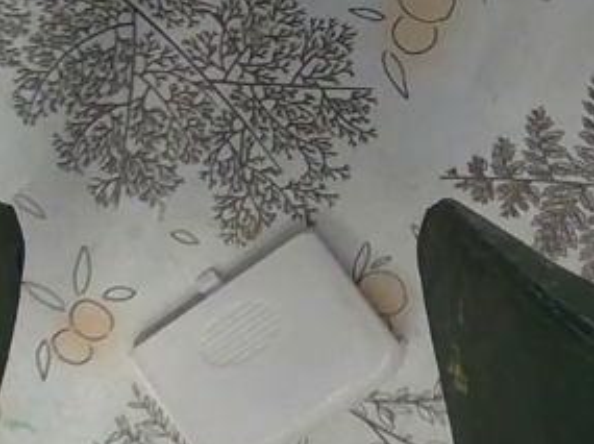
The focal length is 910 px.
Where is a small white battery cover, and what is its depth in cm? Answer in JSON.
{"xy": [278, 349], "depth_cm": 18.0}
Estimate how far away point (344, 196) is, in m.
0.177
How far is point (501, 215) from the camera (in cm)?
17.3
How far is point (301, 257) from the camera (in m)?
0.176
